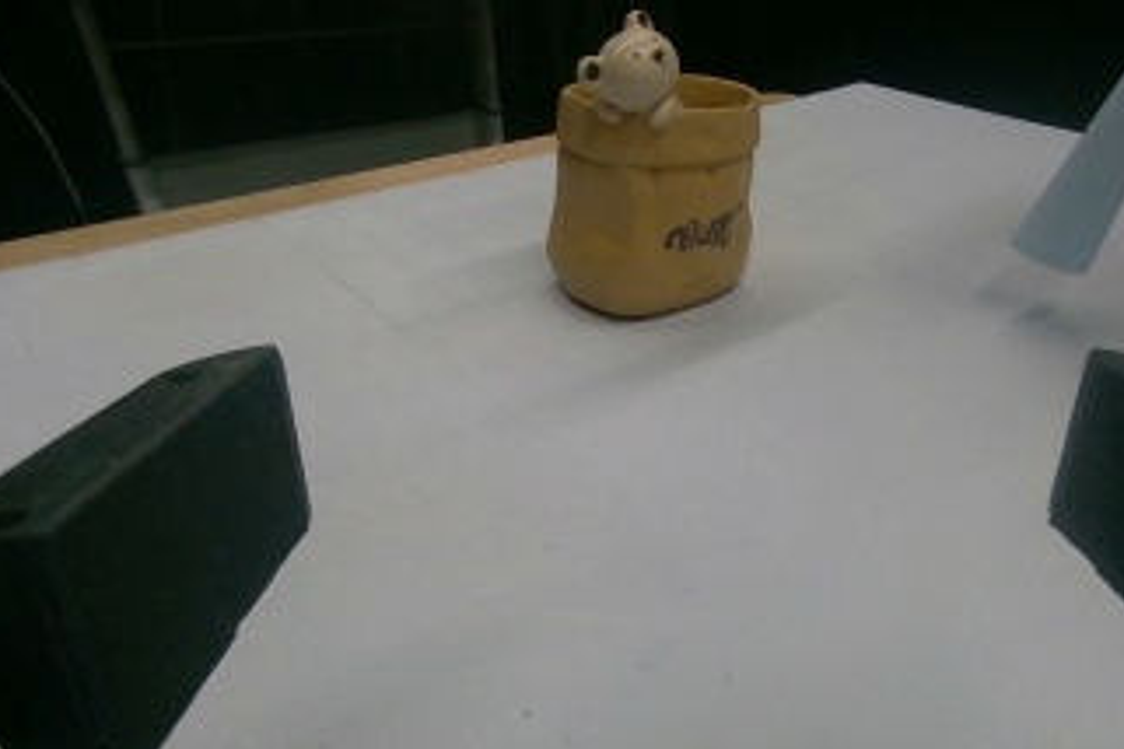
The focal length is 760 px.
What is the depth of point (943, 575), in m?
0.192
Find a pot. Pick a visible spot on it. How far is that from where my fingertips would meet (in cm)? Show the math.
Where the fingertips would meet: at (675, 388), depth ≈ 10.8 cm
Pot: at (653, 201), depth ≈ 27.3 cm
Ahead = object depth - fingertip depth = 27.3 - 10.8 = 16.5 cm
Right of the fingertips ≈ -0.1 cm
Down from the fingertips ≈ -7.5 cm
Straight-line distance = sqrt(ahead^2 + right^2 + down^2) = sqrt(16.5^2 + (-0.1)^2 + (-7.5)^2) = 18.1 cm
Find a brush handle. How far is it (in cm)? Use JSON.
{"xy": [1115, 148], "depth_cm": 26.8}
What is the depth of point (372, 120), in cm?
165.7
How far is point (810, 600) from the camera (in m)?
0.184
